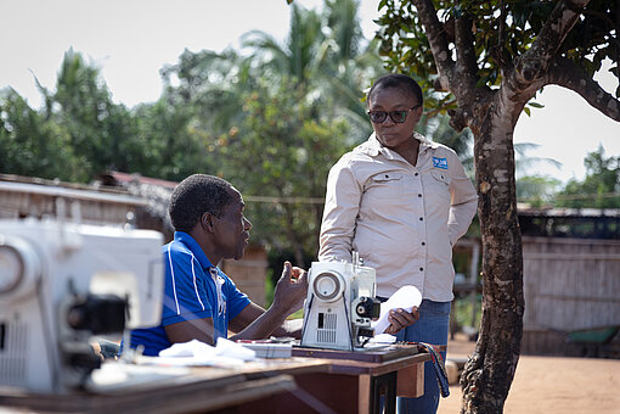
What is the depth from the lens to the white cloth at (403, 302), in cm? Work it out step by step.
Opposite edges: (371, 327), (419, 291)
Real size parallel to the image plane ≈ 26.2 cm
Size in the image = √((419 − 371)² + (327 − 291)²) = 60 px
Focal length ≈ 790 px
Distance from the camera = focal length × real size ÷ size in the image = 790 × 26.2 ÷ 60 = 345.0 cm
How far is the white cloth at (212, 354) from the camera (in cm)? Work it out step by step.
Opposite edges: (155, 358), (256, 358)
Real size parallel to the image plane ≈ 30.4 cm
Size in the image = 256 − 155 = 101 px
Distance from the camera = focal length × real size ÷ size in the image = 790 × 30.4 ÷ 101 = 237.8 cm
